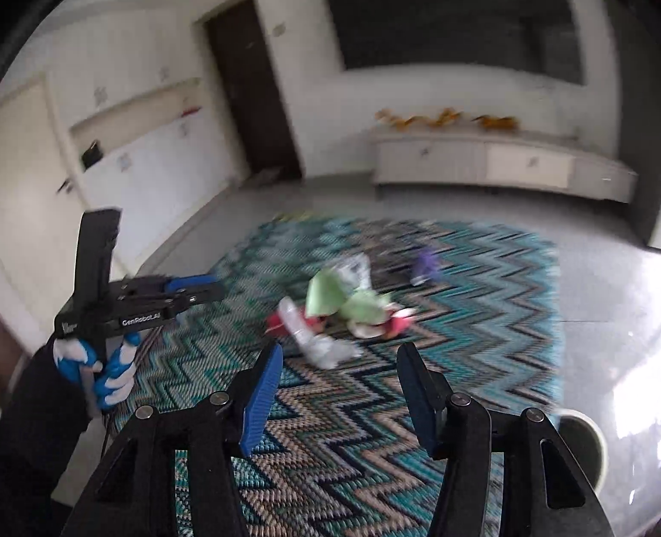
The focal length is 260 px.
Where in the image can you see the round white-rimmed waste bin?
[584,442]

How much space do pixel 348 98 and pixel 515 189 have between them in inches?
47.91

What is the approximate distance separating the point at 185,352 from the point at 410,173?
1401 mm

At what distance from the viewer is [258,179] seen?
2416 millimetres

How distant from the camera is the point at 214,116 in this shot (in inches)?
86.50

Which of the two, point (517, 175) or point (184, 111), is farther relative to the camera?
point (184, 111)

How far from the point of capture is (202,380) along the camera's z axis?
29.9 cm

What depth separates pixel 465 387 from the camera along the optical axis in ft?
0.72

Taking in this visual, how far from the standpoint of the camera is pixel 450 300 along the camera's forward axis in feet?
1.01

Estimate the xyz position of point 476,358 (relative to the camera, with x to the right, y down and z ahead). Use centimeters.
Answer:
(15.5, 9.5, 23.9)

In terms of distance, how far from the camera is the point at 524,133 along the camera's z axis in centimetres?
108.3

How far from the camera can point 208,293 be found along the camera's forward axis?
23.3 centimetres

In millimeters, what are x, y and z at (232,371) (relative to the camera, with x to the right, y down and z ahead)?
(-125, 129, 302)

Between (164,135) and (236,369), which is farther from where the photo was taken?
(164,135)

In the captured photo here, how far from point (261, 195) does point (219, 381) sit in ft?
6.58

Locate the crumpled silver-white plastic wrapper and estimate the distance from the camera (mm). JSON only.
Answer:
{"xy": [321, 344], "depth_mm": 270}

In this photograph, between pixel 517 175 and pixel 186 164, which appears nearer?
pixel 517 175

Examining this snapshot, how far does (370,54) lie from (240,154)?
187.5 centimetres

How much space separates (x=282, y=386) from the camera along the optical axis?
273 mm
